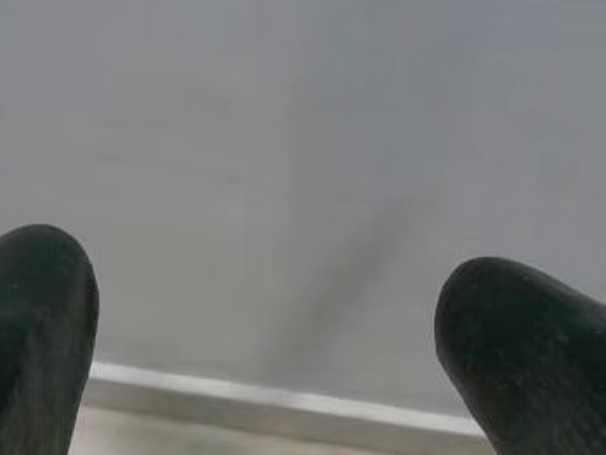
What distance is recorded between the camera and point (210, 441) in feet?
2.729

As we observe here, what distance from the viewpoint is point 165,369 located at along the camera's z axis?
770mm

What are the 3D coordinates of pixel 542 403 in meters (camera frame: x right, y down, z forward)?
(0.026, 0.020, 0.081)

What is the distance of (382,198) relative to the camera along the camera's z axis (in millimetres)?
530

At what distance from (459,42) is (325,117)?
0.320ft

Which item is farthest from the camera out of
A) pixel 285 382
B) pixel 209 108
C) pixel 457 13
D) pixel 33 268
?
pixel 285 382

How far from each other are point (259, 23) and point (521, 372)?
37.3 centimetres

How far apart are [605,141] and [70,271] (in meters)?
0.444

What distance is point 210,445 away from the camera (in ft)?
2.720

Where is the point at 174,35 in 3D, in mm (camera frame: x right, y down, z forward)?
(-80, -118, 439)

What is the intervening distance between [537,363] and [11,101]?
0.480 metres

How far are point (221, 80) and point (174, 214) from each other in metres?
0.142

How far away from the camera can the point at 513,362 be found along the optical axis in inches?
3.49

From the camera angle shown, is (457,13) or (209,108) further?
(209,108)

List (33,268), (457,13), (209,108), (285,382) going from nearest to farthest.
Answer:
(33,268)
(457,13)
(209,108)
(285,382)

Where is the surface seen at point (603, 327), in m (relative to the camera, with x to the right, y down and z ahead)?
(0.032, 0.011, 0.079)

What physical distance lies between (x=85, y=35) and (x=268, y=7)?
0.391ft

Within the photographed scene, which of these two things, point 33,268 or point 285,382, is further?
point 285,382

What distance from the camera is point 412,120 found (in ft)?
1.551

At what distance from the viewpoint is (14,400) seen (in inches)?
2.43

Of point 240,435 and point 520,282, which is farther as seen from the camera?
point 240,435

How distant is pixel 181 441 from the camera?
0.827m

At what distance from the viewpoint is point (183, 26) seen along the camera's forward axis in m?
0.434
